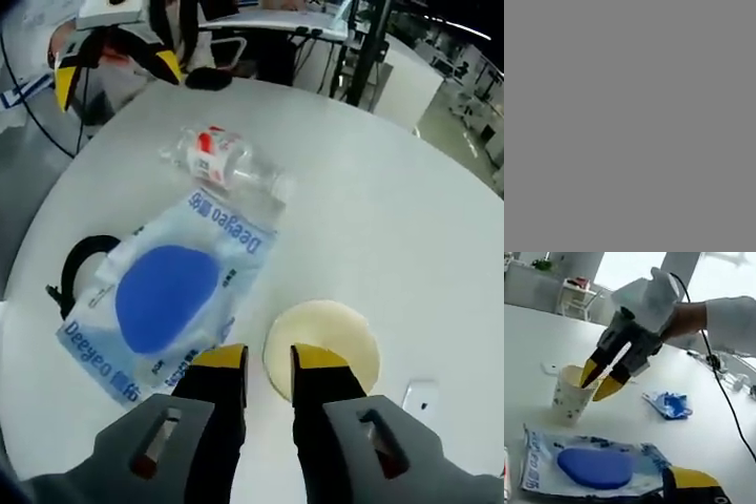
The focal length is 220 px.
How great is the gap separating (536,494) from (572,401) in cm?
15.5

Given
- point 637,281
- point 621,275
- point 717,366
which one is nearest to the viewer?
point 637,281

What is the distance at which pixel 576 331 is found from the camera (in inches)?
35.69

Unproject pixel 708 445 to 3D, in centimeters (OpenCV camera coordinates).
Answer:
(20.8, 16.7, 52.9)

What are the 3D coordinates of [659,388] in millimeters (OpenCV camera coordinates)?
(96, 32, 729)

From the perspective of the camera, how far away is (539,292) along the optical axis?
4.731 ft

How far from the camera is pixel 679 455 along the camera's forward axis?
42.8 centimetres

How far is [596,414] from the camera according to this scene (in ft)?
1.401

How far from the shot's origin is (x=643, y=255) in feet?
11.713

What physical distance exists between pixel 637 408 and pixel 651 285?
0.329 m

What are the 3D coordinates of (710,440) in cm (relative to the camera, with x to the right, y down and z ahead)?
(21.8, 16.2, 55.0)

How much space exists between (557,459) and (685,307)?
0.954ft

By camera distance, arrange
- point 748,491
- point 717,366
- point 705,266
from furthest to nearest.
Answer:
point 705,266 → point 717,366 → point 748,491

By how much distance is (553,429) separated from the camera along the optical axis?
0.329 m

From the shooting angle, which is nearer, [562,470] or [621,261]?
[562,470]

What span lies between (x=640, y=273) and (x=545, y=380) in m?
3.672

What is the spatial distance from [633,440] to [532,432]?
0.200m

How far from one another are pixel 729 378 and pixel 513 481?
5.670 feet

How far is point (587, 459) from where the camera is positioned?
0.287m

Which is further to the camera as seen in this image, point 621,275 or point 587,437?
point 621,275

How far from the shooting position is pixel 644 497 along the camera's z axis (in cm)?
25.5

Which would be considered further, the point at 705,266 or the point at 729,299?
the point at 705,266

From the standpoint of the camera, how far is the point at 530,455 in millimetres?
237
